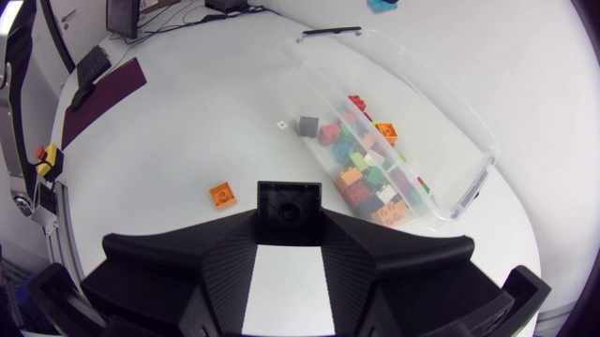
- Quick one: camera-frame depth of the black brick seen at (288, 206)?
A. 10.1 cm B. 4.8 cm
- A
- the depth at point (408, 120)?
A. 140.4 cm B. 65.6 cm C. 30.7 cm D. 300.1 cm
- C
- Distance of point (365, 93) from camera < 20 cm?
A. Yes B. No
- B
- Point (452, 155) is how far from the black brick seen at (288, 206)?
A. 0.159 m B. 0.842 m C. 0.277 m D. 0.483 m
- C
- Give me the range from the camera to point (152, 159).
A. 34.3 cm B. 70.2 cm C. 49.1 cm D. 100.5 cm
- A
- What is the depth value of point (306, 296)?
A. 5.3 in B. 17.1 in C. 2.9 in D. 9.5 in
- D
